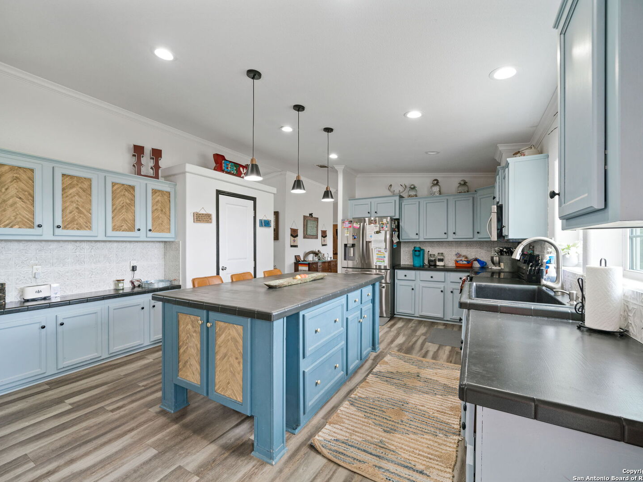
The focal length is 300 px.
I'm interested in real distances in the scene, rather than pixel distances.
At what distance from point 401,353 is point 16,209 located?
13.1 feet

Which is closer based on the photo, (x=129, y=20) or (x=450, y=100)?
(x=129, y=20)

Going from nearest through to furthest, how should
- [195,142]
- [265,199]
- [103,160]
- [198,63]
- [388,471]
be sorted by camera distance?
1. [388,471]
2. [198,63]
3. [103,160]
4. [195,142]
5. [265,199]

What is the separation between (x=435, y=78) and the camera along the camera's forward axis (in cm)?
259

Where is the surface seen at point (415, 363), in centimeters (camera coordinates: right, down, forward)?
(97, 129, 323)

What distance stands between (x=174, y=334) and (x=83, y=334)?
1.41 m

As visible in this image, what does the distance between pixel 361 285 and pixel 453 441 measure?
54.2 inches

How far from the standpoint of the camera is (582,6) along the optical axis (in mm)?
892

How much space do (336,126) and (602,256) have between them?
270 cm

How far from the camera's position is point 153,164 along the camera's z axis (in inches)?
143

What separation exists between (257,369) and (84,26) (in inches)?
99.1

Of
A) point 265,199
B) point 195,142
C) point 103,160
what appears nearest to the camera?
point 103,160

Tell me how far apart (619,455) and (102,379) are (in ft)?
11.2

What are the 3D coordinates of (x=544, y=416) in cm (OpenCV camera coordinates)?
(55, 43, 77)

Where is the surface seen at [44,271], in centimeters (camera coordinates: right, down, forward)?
(-269, 29, 283)

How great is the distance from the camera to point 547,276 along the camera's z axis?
265cm

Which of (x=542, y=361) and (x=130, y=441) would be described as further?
(x=130, y=441)

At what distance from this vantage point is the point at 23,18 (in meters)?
1.91

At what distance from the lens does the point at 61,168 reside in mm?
2724

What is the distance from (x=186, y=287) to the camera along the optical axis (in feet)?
12.2

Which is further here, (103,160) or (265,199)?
(265,199)

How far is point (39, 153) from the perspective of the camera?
2.77 m

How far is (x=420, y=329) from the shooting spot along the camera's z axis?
4634 millimetres
